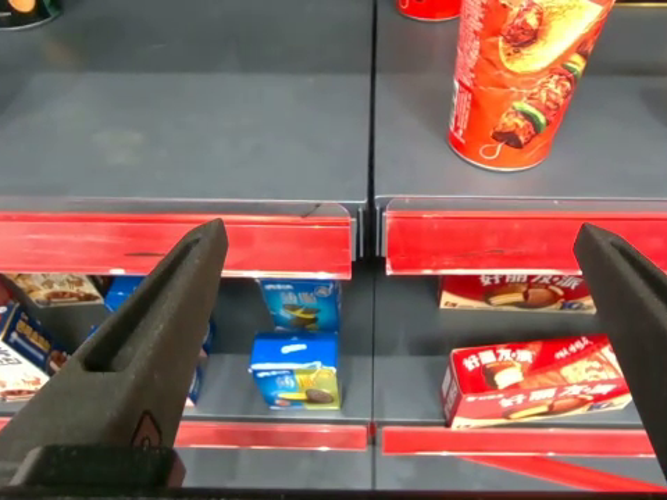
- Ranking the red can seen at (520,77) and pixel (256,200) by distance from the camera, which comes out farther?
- Pixel (256,200).
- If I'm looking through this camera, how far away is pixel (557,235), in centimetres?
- About 25.6cm.
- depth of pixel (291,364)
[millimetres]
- About 508mm.
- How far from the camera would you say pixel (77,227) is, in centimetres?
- About 28.3cm.
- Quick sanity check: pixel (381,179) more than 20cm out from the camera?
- Yep.
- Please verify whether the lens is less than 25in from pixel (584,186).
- Yep.
